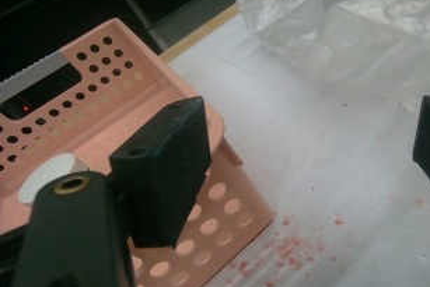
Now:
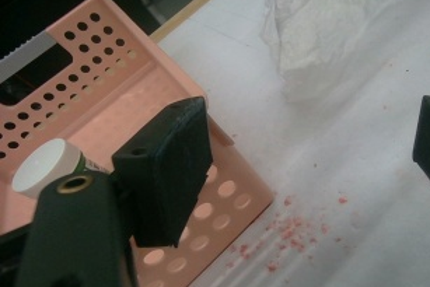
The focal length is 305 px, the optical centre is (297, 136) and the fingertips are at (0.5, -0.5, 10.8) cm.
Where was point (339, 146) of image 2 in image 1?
[336, 171]
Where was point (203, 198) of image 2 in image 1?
[210, 213]
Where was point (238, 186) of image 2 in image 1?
[242, 205]
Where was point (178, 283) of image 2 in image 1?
out of view
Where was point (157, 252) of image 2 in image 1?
[162, 265]
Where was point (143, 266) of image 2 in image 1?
[148, 278]
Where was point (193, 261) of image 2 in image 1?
[195, 275]
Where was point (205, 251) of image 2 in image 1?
[206, 266]
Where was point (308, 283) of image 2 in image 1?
out of view
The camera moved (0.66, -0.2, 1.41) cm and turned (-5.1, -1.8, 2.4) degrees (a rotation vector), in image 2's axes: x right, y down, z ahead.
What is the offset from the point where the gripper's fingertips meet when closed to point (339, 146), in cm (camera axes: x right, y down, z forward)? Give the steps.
Same point in image 1: (336, 171)
Lens distortion: small
Corrected for the turn = (336, 171) rotated by (5.1, 1.8, -2.4) degrees = (346, 142)
Disparity in x = 346 − 339 = 7 px, too small to triangulate
Estimated depth ≈ 18.5 cm
Right of the camera = (x − centre x) × depth / focal length = (339 − 297) × 18.5 / 305 = 2.5 cm
Down from the camera = (y − centre y) × depth / focal length = (146 − 136) × 18.5 / 305 = 0.6 cm
From the fingertips = (right, down, depth) − fingertips = (2.5, 0.6, 18.5) − (0.5, -0.5, 10.8) = (2.0, 1.1, 7.7) cm
Between the fingers? no
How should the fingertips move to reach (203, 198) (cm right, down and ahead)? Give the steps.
Same point in image 1: (210, 213)
Lens distortion: small
Corrected for the turn = (210, 213) rotated by (5.1, 1.8, -2.4) degrees = (224, 187)
Disparity in x = 224 − 203 = 21 px
Pixels from centre = 224 − 297 = -73 px
Depth = (focal length × move right − pixels from centre × move ahead) / disparity = (305 × 0.66 − (-73) × 1.41) / 21 = (201.3 − (-102.93)) / 21 = 304.23 / 21 = 14.5 cm
Right of the camera = (x − centre x) × depth / focal length = (203 − 297) × 14.5 / 305 = -4.5 cm
Down from the camera = (y − centre y) × depth / focal length = (198 − 136) × 14.5 / 305 = 2.9 cm
From the fingertips = (right, down, depth) − fingertips = (-4.5, 2.9, 14.5) − (0.5, -0.5, 10.8) = (-5.0, 3.4, 3.7) cm
Between the fingers? no
